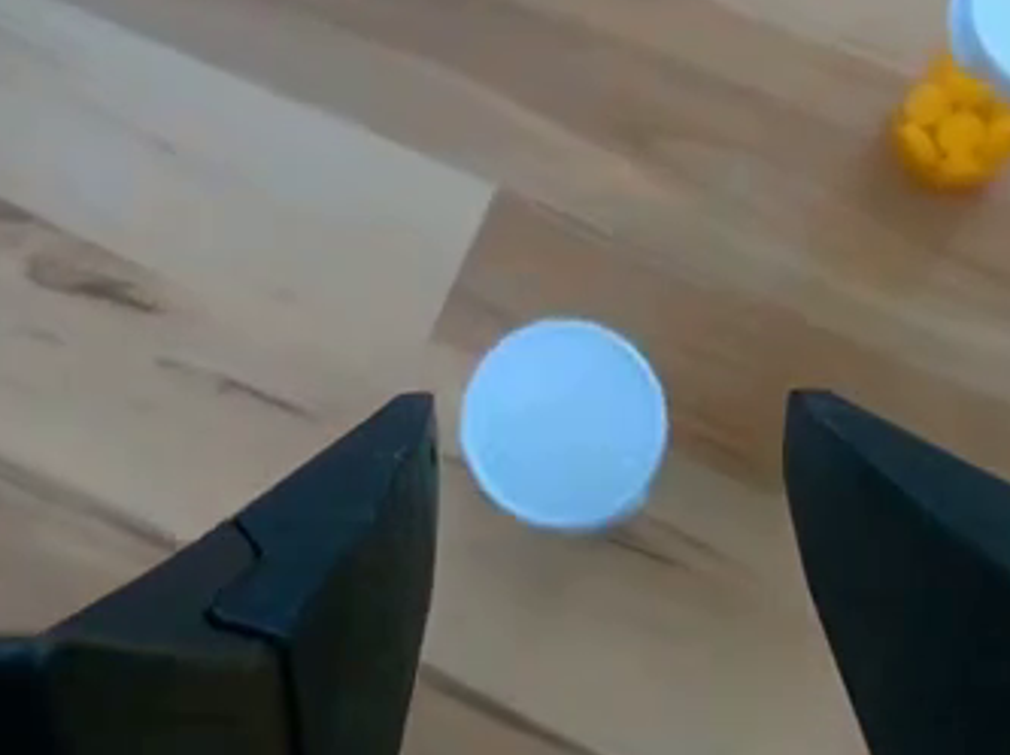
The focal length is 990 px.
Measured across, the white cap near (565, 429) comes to 27 mm.
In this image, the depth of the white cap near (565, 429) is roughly 127 mm.
